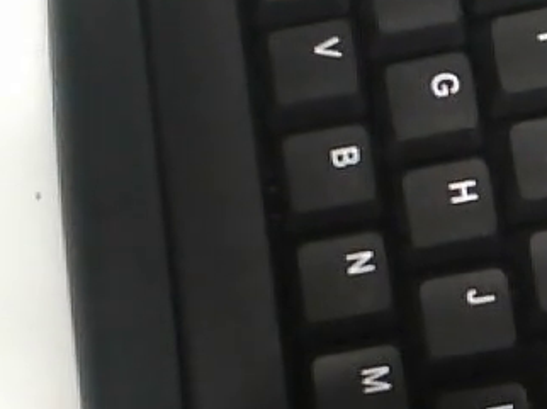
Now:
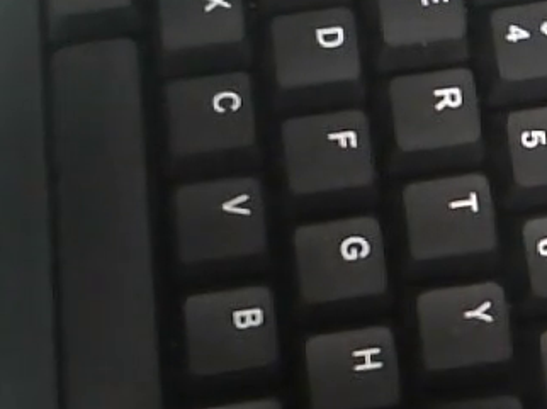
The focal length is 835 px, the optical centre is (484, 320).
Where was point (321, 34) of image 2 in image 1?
out of view
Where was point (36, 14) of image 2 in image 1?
out of view
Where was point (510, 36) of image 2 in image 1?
out of view
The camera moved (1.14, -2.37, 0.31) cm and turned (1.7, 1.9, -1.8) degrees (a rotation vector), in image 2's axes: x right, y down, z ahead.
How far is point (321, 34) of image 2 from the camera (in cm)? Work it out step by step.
In image 1: out of view, so can't triangulate
Depth by eye ≈ 14.6 cm
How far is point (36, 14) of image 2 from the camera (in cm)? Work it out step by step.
In image 1: out of view, so can't triangulate
Depth by eye ≈ 15.2 cm
